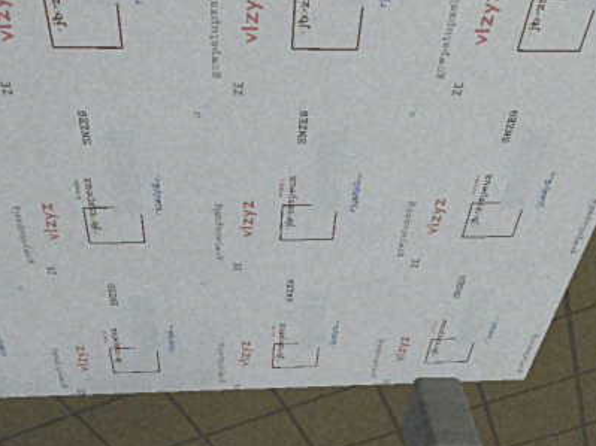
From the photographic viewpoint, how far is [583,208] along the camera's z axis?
0.24 metres

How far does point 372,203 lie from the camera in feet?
0.74

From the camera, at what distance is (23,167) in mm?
201

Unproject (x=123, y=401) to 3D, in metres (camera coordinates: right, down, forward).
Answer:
(-0.085, 0.088, 0.274)

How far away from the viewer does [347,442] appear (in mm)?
312

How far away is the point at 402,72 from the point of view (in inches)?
7.87

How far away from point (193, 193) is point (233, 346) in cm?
8.3

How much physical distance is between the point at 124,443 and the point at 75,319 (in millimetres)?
90

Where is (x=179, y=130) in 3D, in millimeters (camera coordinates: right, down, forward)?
(-41, -32, 201)

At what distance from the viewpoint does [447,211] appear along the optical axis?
0.23 m

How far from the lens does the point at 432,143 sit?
0.709 feet

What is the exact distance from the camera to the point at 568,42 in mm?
202

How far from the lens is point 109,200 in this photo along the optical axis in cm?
21.2

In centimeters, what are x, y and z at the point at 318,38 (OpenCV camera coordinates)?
(0.6, -5.8, 19.0)
